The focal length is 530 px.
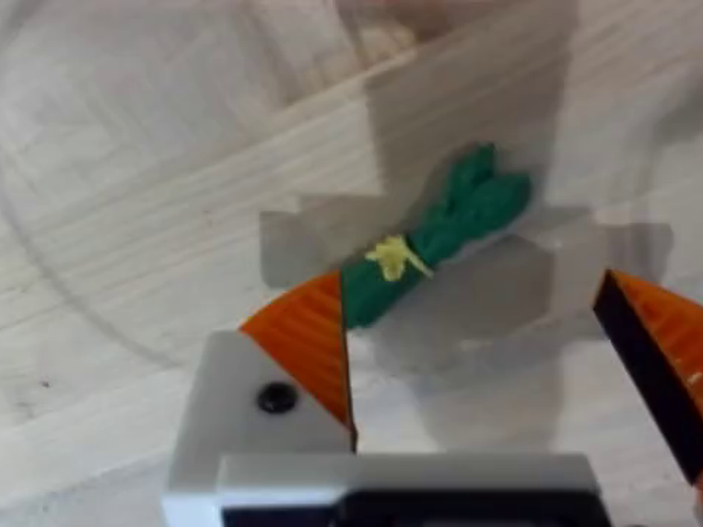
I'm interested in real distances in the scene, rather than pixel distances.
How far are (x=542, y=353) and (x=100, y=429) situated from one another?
0.235 metres

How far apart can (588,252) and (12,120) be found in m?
0.254

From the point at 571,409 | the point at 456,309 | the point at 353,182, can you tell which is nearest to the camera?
the point at 353,182

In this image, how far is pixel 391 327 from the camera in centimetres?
25.6

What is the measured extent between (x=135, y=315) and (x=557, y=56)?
0.716ft

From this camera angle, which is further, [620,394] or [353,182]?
[620,394]

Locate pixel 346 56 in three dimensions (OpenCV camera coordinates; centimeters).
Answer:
(-0.2, -8.1, 20.9)

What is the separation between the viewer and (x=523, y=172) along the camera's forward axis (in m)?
0.225

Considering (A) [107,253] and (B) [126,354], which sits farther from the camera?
(B) [126,354]

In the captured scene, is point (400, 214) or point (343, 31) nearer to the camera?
point (343, 31)

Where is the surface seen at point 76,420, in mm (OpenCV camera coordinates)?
(-148, 85, 285)

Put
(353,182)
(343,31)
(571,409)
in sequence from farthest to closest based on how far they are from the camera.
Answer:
(571,409) → (353,182) → (343,31)

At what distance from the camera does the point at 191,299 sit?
25.4cm

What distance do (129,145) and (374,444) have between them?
191mm

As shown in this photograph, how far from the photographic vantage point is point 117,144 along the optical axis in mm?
225

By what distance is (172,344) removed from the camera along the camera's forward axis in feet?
0.866

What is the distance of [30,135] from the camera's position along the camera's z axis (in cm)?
22.4

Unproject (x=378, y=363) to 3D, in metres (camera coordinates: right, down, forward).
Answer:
(0.013, 0.050, 0.265)

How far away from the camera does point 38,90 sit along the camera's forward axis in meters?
0.217

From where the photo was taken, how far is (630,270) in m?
0.242

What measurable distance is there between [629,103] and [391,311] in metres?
0.132

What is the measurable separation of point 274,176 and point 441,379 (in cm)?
13.0

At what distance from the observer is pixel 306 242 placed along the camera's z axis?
0.240m
